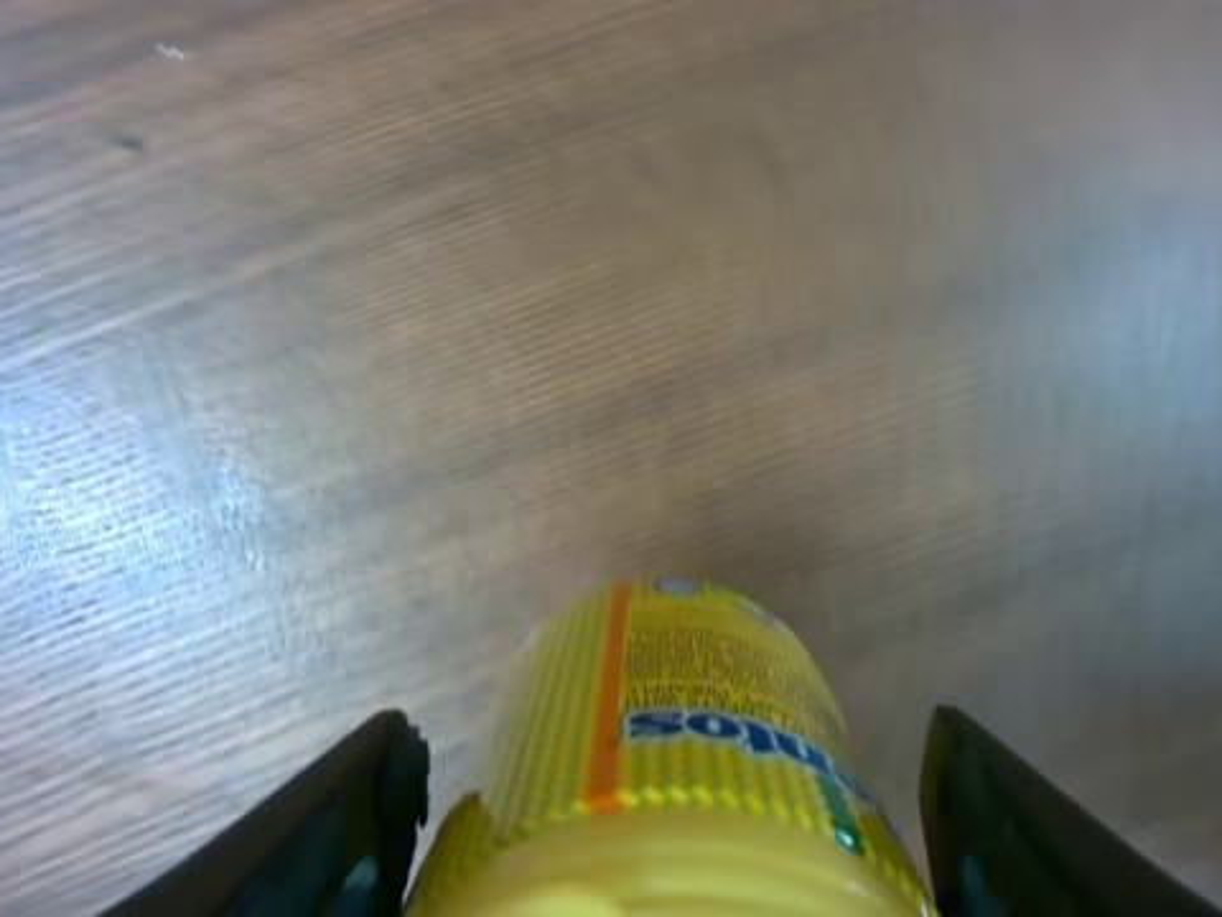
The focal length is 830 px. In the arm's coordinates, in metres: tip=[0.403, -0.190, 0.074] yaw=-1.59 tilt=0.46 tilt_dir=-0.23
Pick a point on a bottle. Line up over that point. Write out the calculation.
Bottle: pixel (673, 750)
Where the gripper would land: (664, 752)
Gap right in the picture ≈ -0.001 m
Gap up in the picture ≈ 0.006 m
Picture right, in the arm's axes = (cos(yaw), sin(yaw)) = (cos(-1.59), sin(-1.59)) = (-0.019, -1.000)
Picture up, in the arm's axes = (-sin(yaw), cos(yaw)) = (1.000, -0.019)
Move = gap right * picture right + gap up * picture up = -0.001 * (-0.019, -1.000) + 0.006 * (1.000, -0.019) = (0.006, 0.001) m
Target = tip + move = (0.403, -0.190) + (0.006, 0.001) = (0.409, -0.189) m
Length of the move = sqrt(0.006^2 + 0.001^2) = 0.006 m
Lined up before the move (within 0.02 m)? 0.006 < 0.02, so yes
